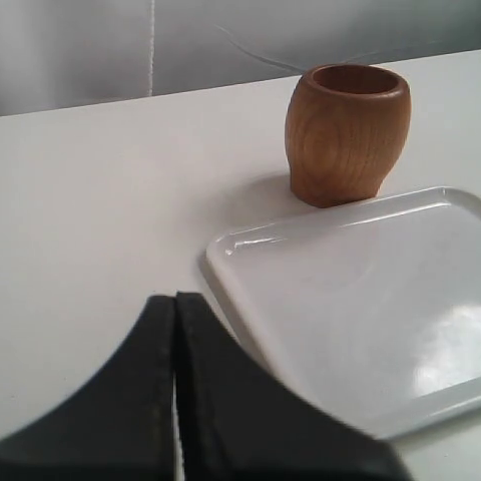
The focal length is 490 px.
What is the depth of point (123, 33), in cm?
63.6
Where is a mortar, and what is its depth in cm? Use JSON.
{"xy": [347, 131], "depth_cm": 35.9}
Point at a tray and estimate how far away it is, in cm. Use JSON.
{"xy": [372, 302], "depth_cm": 33.3}
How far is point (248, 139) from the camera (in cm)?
53.2
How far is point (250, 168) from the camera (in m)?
0.484
